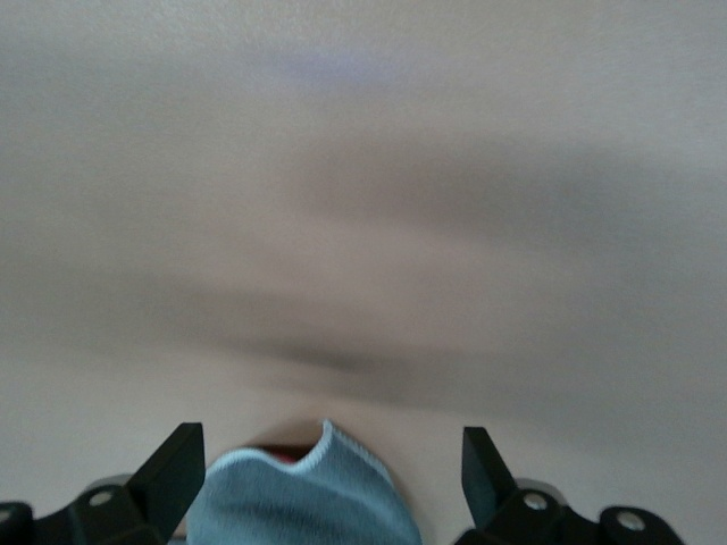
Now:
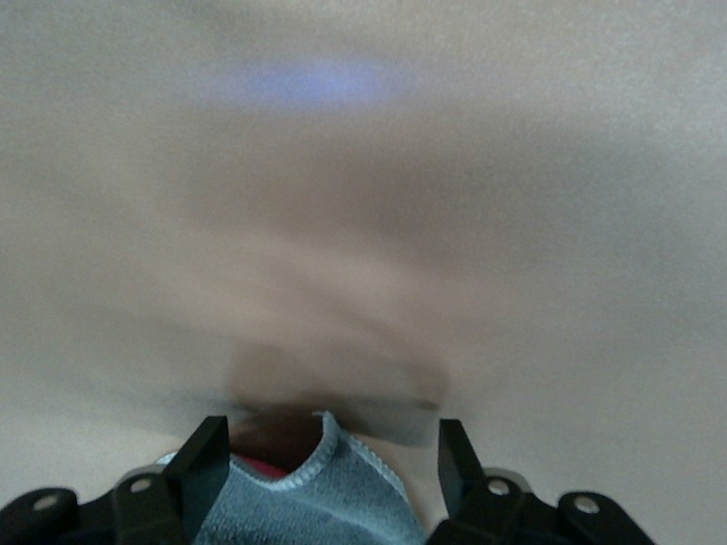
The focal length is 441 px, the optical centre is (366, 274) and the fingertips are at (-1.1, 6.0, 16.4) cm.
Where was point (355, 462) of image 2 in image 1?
[346, 453]
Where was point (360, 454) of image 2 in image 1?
[350, 447]
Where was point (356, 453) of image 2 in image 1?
[347, 447]
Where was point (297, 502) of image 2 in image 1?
[310, 481]
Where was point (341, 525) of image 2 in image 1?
[345, 500]
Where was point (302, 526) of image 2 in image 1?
[318, 503]
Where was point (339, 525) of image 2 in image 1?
[343, 501]
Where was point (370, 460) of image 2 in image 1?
[358, 452]
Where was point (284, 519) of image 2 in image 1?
[304, 497]
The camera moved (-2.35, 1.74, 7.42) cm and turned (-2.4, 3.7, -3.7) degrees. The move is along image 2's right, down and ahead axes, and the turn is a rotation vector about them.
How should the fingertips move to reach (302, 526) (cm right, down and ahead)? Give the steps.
Match in image 1: (318, 503)
Lens distortion: small
Corrected for the turn = (318, 503) rotated by (2.4, -3.7, 3.7) degrees = (276, 478)
Shift in y = 478 − 526 = -48 px
Pixels from centre = 478 − 274 = 204 px
Depth = (focal length × move down − pixels from centre × move ahead) ÷ shift = (441 × 1.74 − 204 × 7.42) ÷ (-48) = (767.34 − 1513.68) ÷ (-48) = -746.34 ÷ (-48) = 15.5 cm
Right of the camera ≈ -2.3 cm
Down from the camera ≈ 9.0 cm
Offset = (right, down, depth) − fingertips = (-2.3, 9.0, 15.5) − (-1.1, 6.0, 16.4) = (-1.2, 3.0, -0.9) cm
Would closing now pinch that exact spot? no
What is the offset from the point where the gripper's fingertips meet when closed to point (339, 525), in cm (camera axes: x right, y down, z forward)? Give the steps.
Match in image 1: (343, 501)
Lens distortion: small
Corrected for the turn = (343, 501) rotated by (2.4, -3.7, 3.7) degrees = (301, 477)
Shift in y = 477 − 525 = -48 px
Pixels from centre = 477 − 274 = 203 px
Depth = (focal length × move down − pixels from centre × move ahead) ÷ shift = (441 × 1.74 − 203 × 7.42) ÷ (-48) = (767.34 − 1506.26) ÷ (-48) = -738.92 ÷ (-48) = 15.4 cm
Right of the camera = (x − centre x) × depth ÷ focal length = (339 − 366) × 15.4 ÷ 441 = -0.9 cm
Down from the camera = (y − centre y) × depth ÷ focal length = (525 − 274) × 15.4 ÷ 441 = 8.8 cm
Offset = (right, down, depth) − fingertips = (-0.9, 8.8, 15.4) − (-1.1, 6.0, 16.4) = (0.2, 2.8, -1.0) cm
Would closing now pinch that exact spot? no
